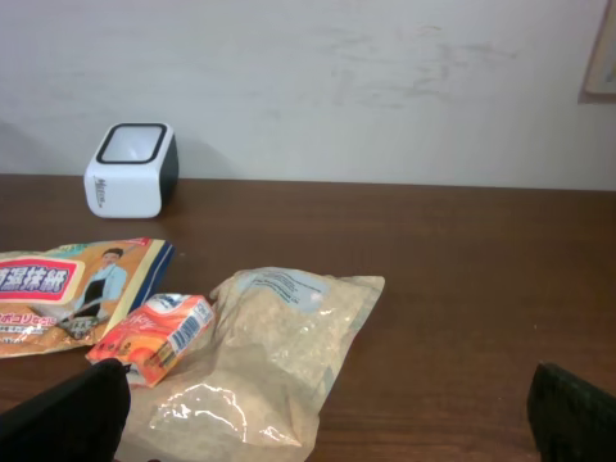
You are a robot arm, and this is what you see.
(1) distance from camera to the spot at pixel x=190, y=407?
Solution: The depth of the spot at pixel x=190, y=407 is 10 inches.
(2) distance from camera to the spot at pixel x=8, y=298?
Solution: The depth of the spot at pixel x=8, y=298 is 13 inches.
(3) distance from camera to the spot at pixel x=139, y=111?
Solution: The depth of the spot at pixel x=139, y=111 is 24 inches.
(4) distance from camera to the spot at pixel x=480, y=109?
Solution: The depth of the spot at pixel x=480, y=109 is 22 inches.
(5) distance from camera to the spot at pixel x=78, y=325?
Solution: The depth of the spot at pixel x=78, y=325 is 13 inches.
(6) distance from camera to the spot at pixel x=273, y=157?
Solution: The depth of the spot at pixel x=273, y=157 is 25 inches.
